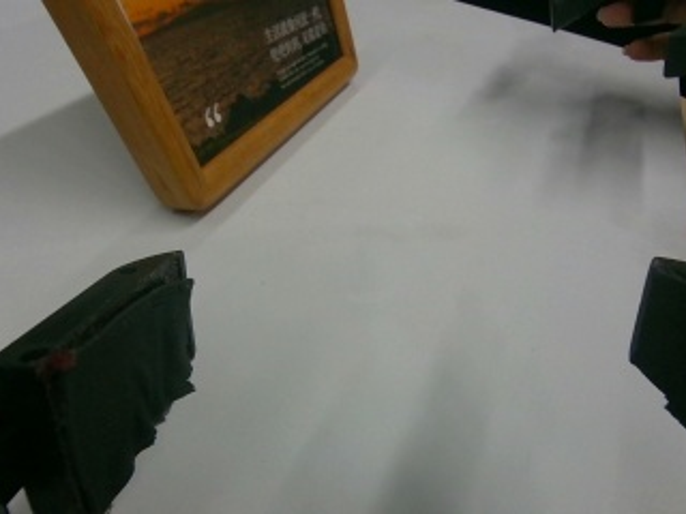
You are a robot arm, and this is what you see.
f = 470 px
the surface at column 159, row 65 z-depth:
0.178 meters
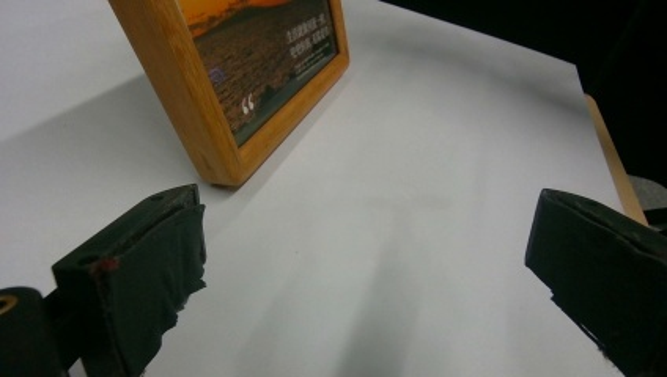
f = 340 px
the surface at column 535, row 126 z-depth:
0.286 meters
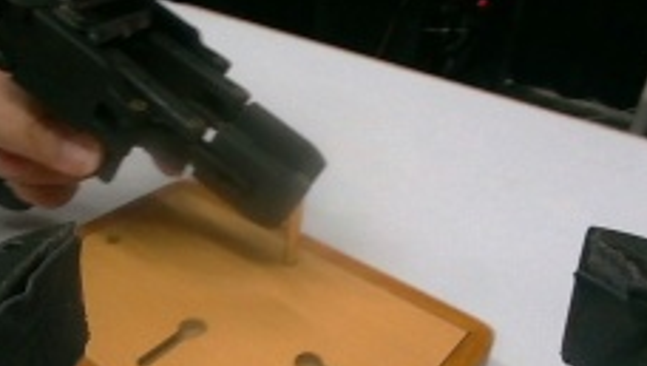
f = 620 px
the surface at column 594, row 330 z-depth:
0.090 meters
